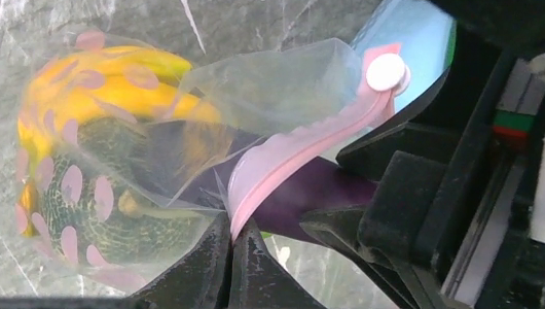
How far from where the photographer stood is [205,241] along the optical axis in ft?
0.370

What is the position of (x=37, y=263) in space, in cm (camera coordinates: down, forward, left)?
(9.5, 37.6, 20.6)

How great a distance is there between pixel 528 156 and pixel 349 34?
332mm

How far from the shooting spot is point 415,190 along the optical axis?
14.0cm

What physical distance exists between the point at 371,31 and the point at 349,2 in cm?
3.5

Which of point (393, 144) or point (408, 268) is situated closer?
point (408, 268)

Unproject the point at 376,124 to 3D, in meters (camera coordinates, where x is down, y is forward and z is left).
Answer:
(-0.012, 0.180, -0.041)

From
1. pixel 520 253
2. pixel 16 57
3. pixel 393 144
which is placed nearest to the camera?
pixel 520 253

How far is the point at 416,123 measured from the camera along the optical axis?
0.518 ft

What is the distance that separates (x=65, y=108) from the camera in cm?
29.4

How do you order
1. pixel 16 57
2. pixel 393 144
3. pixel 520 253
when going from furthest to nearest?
pixel 16 57 > pixel 393 144 > pixel 520 253

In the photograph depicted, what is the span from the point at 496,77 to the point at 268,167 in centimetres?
6.9

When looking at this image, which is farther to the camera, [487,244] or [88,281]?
[88,281]

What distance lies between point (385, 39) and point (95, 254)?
327 mm

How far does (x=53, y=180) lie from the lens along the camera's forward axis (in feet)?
0.942

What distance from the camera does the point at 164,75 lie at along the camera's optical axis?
0.313 metres

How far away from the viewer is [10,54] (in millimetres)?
368

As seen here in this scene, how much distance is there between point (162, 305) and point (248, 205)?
2.28 inches

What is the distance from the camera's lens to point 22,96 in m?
0.370

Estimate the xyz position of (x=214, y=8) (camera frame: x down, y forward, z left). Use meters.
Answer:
(-0.132, 0.406, 0.053)

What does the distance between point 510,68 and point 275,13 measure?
12.51 inches

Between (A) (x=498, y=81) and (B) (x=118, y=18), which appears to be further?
(B) (x=118, y=18)

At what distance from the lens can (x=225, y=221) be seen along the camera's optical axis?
0.130 m
